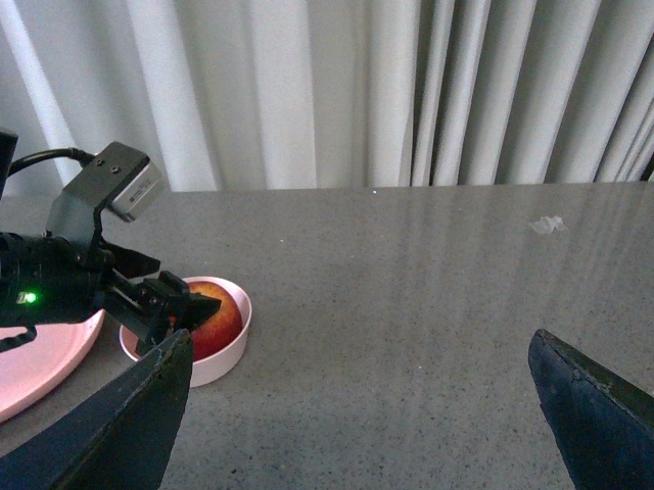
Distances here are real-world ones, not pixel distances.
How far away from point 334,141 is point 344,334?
1.215 feet

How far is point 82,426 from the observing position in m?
0.067

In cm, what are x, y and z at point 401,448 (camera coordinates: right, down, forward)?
(5.8, 15.5, 31.6)

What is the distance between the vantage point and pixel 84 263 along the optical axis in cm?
27.2

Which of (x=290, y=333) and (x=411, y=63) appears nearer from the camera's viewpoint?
(x=290, y=333)

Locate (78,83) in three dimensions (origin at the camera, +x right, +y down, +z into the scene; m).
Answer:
(-0.377, -0.253, 0.610)

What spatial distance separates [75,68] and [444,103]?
1.840ft

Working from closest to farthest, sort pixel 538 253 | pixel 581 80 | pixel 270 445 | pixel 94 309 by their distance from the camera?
pixel 94 309, pixel 270 445, pixel 538 253, pixel 581 80

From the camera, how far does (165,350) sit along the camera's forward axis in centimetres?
8.8

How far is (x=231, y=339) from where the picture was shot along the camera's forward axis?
1.216 ft

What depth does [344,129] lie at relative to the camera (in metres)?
0.669

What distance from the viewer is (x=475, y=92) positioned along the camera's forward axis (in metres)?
0.628

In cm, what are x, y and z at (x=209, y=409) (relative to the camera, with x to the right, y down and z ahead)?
(-10.0, 13.6, 34.5)

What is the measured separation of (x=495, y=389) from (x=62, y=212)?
373 millimetres

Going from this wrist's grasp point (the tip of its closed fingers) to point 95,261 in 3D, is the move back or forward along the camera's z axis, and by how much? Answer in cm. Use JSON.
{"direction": "forward", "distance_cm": 18.0}

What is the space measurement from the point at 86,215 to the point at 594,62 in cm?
71.3

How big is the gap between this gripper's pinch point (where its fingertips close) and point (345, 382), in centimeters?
28.6

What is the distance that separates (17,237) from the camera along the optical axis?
244 millimetres

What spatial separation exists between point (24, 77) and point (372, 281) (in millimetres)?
591

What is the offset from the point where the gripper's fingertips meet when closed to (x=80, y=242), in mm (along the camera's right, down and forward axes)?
(-174, -27, 170)

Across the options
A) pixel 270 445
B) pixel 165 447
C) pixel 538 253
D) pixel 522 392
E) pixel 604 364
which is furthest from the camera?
pixel 538 253

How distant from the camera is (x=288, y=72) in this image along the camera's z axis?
604 mm

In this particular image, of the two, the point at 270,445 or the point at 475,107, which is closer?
the point at 270,445

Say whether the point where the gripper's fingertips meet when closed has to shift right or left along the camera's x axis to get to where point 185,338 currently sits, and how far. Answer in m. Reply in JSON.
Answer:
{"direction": "left", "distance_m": 0.041}

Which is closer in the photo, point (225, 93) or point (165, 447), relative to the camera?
point (165, 447)

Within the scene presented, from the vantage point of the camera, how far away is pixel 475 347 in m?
0.403

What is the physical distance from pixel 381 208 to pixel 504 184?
252 mm
